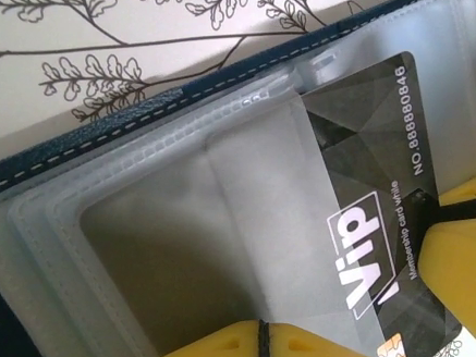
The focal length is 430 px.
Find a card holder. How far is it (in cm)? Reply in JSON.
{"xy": [41, 194], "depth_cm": 7.1}
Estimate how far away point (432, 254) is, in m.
0.106
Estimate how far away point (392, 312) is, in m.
0.111
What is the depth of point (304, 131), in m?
0.088
